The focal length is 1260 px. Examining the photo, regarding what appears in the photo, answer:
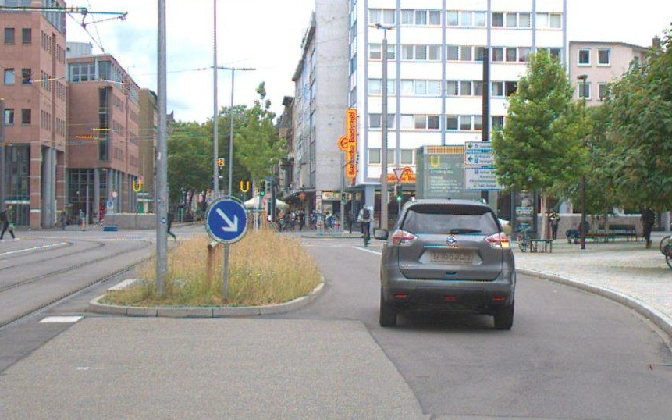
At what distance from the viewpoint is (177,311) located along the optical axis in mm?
18035

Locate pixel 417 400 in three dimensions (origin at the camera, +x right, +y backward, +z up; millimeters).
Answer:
(662, -10156, -1462)

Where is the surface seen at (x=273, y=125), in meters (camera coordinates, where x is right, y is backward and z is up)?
(-2.40, -48.97, 3.13)

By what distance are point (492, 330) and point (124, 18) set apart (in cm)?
1510

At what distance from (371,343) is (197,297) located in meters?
4.99

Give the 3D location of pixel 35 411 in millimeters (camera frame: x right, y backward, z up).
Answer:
(-2214, -9445, -1420)

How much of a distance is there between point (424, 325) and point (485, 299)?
68.3 inches

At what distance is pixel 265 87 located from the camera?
159ft

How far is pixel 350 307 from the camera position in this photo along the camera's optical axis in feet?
67.4

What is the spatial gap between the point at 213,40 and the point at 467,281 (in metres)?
28.9

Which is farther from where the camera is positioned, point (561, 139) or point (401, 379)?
point (561, 139)

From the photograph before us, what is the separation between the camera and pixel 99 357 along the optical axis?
42.3 feet

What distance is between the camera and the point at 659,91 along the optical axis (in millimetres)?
32444

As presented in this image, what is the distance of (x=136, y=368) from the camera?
39.9ft

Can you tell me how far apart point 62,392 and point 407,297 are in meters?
6.31

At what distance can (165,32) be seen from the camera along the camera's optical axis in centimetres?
1920

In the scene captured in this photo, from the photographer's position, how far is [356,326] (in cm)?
1697

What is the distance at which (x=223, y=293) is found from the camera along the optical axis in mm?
19350

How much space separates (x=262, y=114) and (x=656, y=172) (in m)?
20.2
